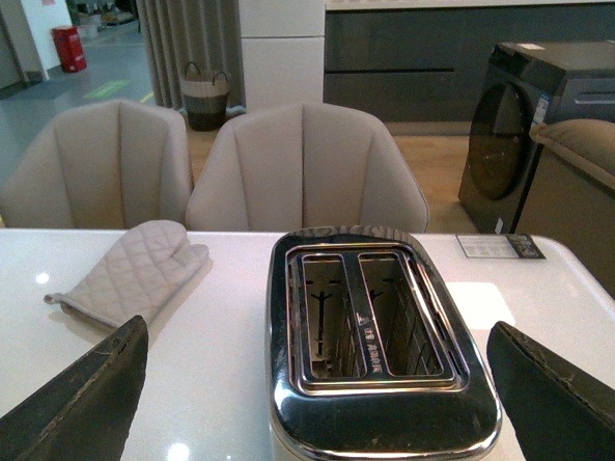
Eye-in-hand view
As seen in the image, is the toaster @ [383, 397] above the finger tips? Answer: no
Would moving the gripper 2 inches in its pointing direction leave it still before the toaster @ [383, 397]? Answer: yes
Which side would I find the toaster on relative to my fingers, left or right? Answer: right
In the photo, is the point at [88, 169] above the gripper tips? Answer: yes
